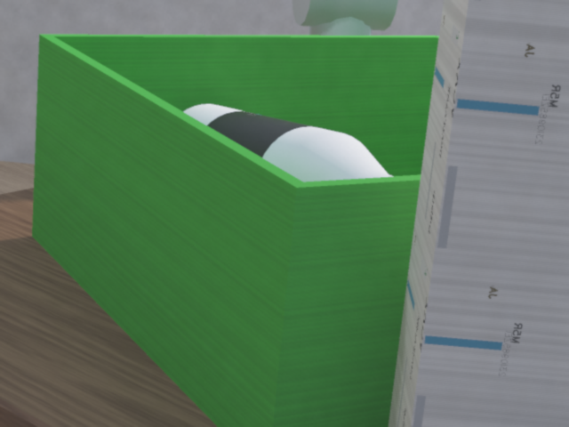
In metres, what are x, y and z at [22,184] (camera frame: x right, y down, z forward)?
(-0.673, -0.074, 3.264)

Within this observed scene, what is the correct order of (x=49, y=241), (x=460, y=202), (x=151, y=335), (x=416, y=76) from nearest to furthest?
(x=460, y=202), (x=151, y=335), (x=49, y=241), (x=416, y=76)

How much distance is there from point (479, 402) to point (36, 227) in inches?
14.84

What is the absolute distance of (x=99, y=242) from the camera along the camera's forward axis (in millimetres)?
651

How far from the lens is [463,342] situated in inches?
16.77

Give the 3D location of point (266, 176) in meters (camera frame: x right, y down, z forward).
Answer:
(-0.007, -0.014, 0.487)

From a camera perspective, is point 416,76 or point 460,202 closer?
point 460,202

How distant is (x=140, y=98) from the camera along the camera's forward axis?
0.590 meters

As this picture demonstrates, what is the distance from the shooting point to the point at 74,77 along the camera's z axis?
0.668 metres

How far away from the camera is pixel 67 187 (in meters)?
0.689

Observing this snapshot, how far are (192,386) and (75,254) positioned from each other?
15.4 cm

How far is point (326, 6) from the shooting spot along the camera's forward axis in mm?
881

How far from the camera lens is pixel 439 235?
41.5 cm

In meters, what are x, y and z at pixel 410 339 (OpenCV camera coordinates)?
(0.045, 0.045, 0.457)

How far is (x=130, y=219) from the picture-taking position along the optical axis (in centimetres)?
61.2

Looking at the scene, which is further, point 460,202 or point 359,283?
point 359,283

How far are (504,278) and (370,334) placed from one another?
0.097 m

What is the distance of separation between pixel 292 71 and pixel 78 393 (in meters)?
0.305

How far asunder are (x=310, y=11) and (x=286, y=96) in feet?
0.360

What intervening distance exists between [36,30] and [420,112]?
2.637 metres

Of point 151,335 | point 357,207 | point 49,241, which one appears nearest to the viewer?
point 357,207

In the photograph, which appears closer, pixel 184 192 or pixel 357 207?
pixel 357 207

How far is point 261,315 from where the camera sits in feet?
1.631
